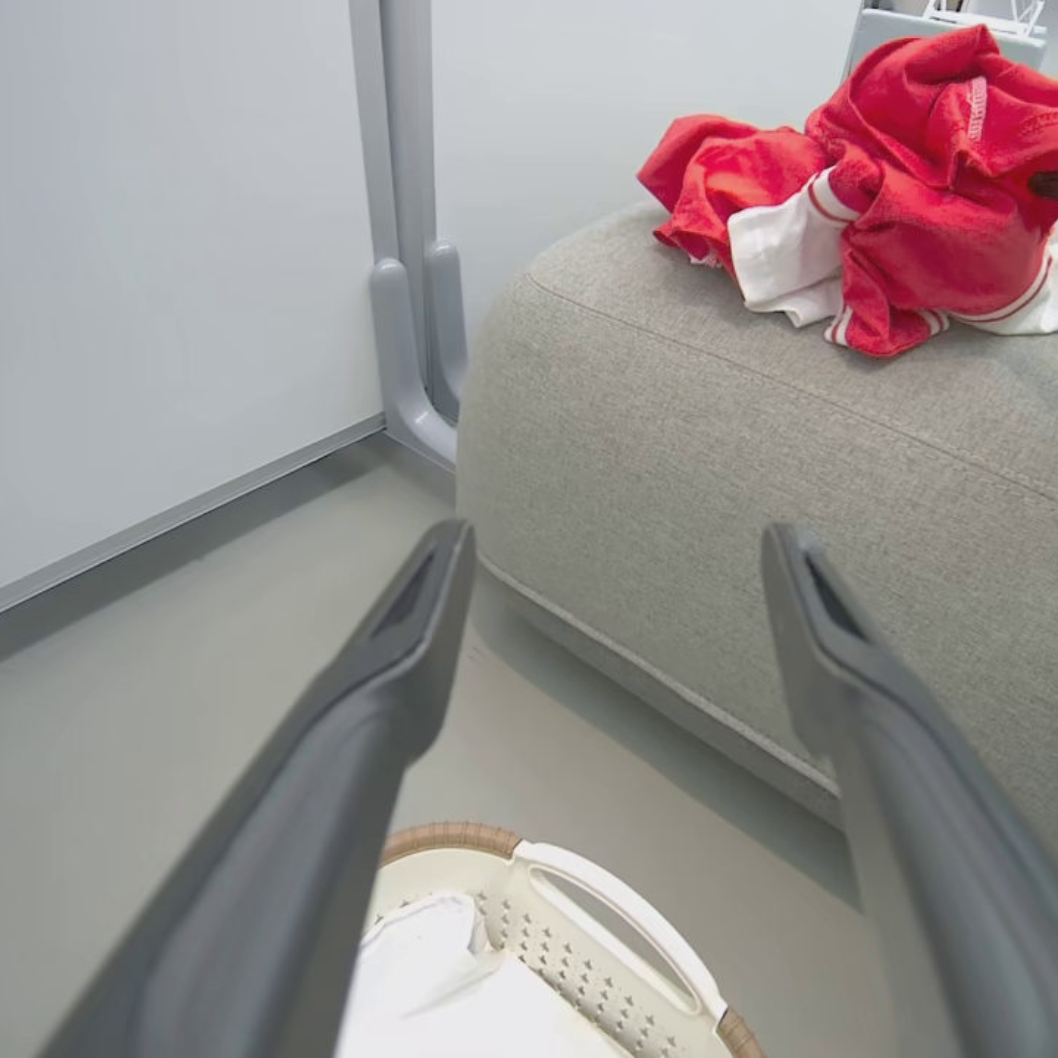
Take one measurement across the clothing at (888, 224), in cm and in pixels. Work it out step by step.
Actual size: about 13.8 cm
Endpoints: (862, 62), (908, 347)
Apparent size = sqrt((908 - 862)^2 + (347 - 62)^2) = 289 px
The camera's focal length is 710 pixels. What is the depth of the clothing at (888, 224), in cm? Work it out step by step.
Depth = focal length * actual size / apparent size = 710 * 13.8 / 289 = 33.9 cm
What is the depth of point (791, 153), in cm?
37.6
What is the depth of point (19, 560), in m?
0.537
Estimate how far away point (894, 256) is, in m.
0.340
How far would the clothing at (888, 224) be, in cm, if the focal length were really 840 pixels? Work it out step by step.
Depth = focal length * actual size / apparent size = 840 * 13.8 / 289 = 40.1 cm
